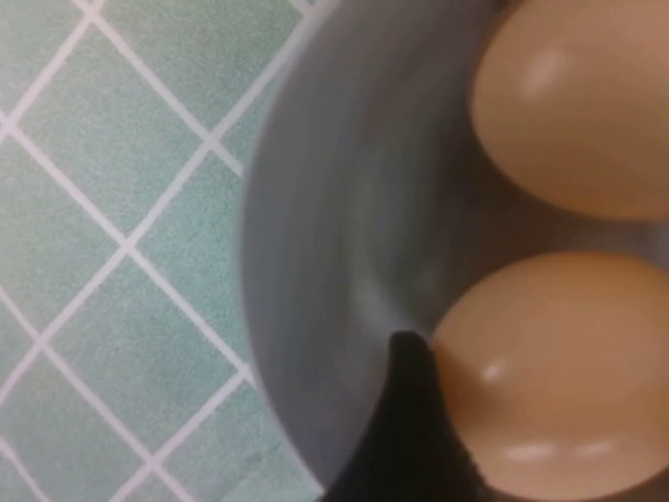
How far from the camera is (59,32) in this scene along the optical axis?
171 mm

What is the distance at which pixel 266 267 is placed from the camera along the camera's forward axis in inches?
4.76

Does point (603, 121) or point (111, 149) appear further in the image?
point (111, 149)

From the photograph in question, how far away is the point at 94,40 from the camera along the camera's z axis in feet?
0.554

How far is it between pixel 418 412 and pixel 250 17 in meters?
0.109

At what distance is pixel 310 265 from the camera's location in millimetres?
133

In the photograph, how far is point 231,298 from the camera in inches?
6.71

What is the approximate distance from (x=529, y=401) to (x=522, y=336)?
10mm

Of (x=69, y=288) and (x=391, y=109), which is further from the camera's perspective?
(x=69, y=288)

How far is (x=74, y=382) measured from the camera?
0.189m

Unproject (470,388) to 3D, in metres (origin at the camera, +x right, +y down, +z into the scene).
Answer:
(0.024, 0.022, 0.106)

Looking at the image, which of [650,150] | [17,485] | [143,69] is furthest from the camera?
[17,485]

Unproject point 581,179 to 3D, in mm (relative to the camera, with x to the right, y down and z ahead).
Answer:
(43, -13, 107)

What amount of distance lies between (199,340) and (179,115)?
0.200 feet

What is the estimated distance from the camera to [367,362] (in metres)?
0.141

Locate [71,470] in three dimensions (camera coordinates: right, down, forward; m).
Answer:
(-0.078, 0.065, 0.195)

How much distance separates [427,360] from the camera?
0.105 meters

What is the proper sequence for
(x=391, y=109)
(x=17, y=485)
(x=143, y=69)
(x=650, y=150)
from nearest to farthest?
(x=650, y=150)
(x=391, y=109)
(x=143, y=69)
(x=17, y=485)

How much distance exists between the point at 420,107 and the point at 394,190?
0.020 m

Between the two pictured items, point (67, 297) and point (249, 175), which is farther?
point (67, 297)

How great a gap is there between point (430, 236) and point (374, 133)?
2.8cm

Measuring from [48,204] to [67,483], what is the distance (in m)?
0.086

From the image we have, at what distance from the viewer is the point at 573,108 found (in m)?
0.101
